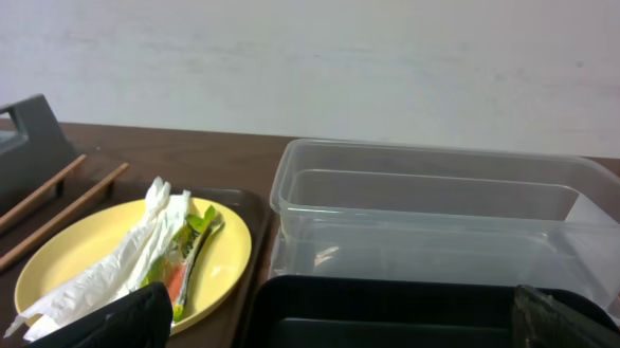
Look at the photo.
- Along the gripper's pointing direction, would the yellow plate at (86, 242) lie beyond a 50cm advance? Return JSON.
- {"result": false}
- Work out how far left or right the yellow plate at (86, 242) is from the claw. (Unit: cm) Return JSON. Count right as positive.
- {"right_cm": -24.5}
